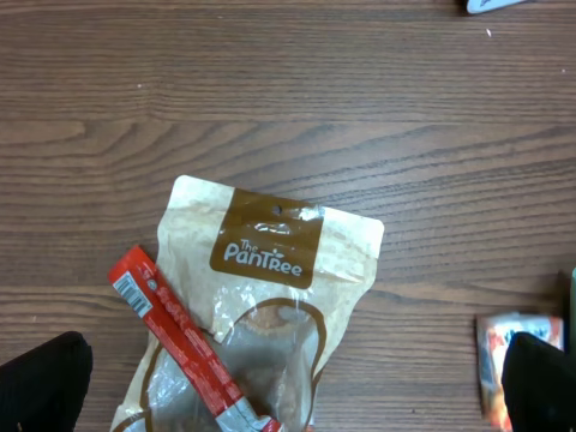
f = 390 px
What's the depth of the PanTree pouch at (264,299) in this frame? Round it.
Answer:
26cm
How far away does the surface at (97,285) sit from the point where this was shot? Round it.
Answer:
28cm
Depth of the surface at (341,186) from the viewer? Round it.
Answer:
29cm
